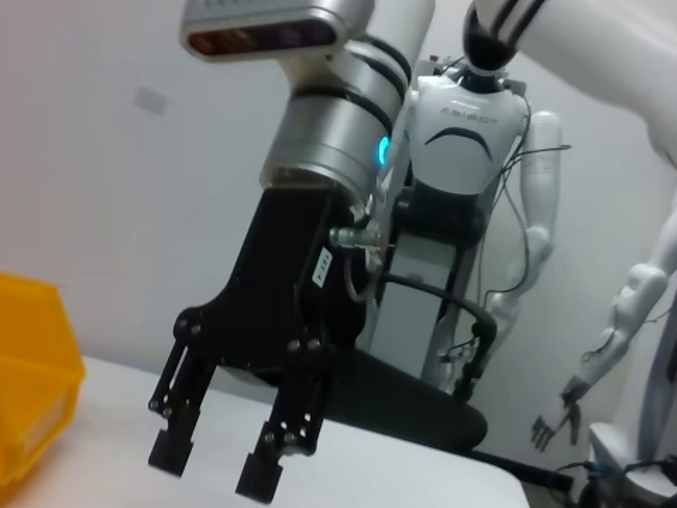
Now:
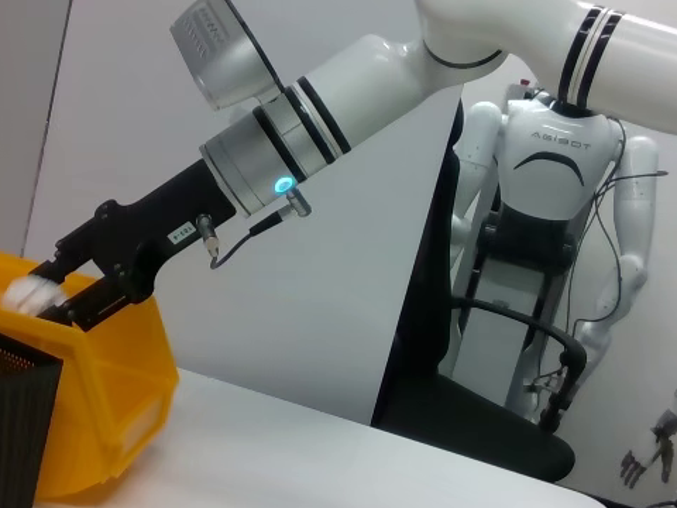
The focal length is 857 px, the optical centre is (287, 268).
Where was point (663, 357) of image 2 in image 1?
[569, 325]
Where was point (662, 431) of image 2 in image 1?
[569, 395]
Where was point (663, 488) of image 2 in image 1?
[572, 451]
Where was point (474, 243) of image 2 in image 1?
[388, 218]
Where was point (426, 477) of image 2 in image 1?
[341, 458]
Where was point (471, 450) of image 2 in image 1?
[389, 423]
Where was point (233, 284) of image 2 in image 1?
[142, 270]
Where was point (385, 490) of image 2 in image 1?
[300, 473]
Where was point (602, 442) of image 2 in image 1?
[514, 408]
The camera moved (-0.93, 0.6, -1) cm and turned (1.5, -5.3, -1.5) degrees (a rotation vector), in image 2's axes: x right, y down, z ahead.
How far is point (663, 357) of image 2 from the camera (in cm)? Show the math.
Same point in image 1: (569, 325)
Lens distortion: small
With the camera's turn undone = (569, 325) rotated by (-1.5, 5.3, 1.5) degrees = (659, 359)
Parallax in x = 659 − 663 = -4 px, too small to triangulate
Estimated depth ≈ 276.9 cm
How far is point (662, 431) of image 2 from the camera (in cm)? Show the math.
Same point in image 1: (569, 395)
Lens distortion: small
With the camera's turn undone = (569, 395) rotated by (-1.5, 5.3, 1.5) degrees = (657, 432)
Parallax in x = 657 − 662 = -5 px, too small to triangulate
Estimated depth ≈ 249.8 cm
